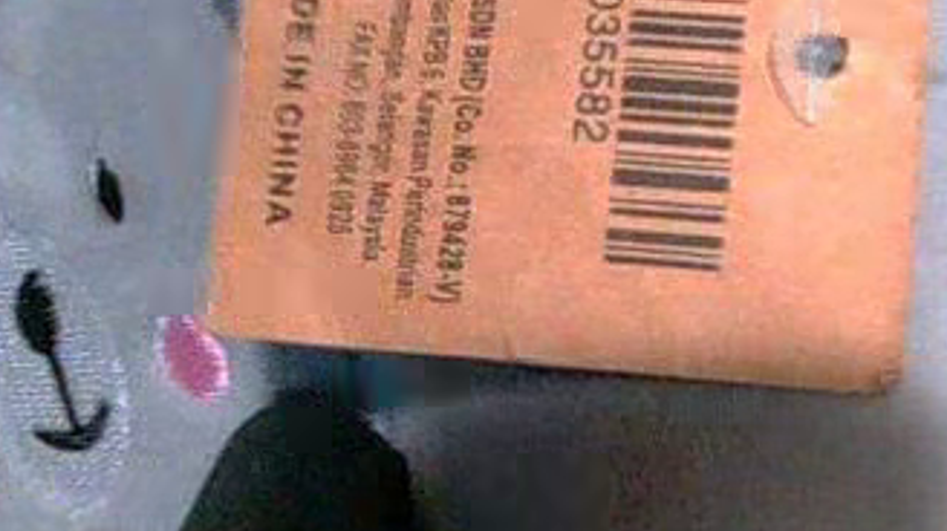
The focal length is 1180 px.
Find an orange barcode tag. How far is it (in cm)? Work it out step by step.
Pixel: (601, 70)
Endpoints: (241, 35), (924, 85)
Apparent size = sqrt((924 - 241)^2 + (85 - 35)^2) = 685 px
Actual size: about 4.9 cm
Depth = focal length * actual size / apparent size = 1180 * 4.9 / 685 = 8.4 cm
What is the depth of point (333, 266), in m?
0.084
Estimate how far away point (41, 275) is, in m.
0.108
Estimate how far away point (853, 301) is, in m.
0.078
